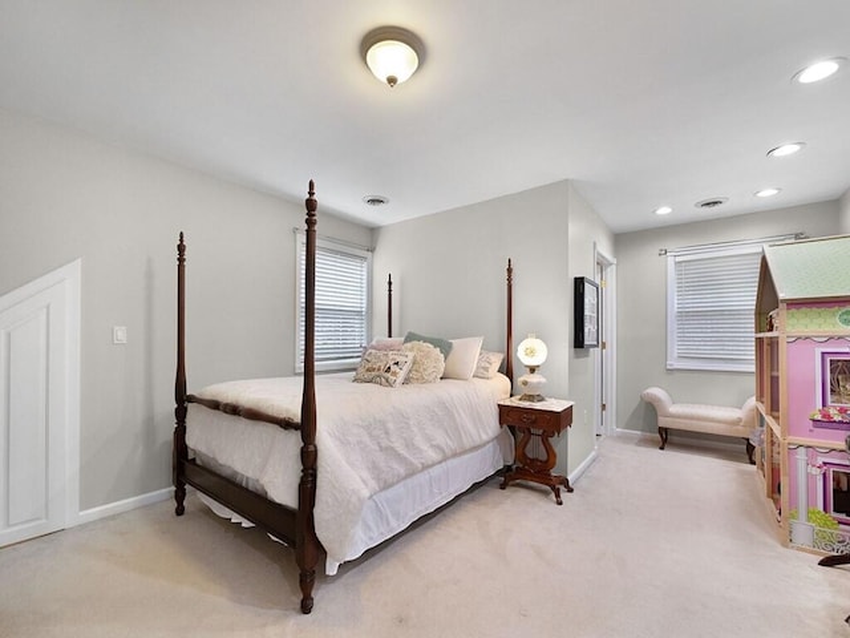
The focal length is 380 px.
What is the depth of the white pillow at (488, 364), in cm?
336.5
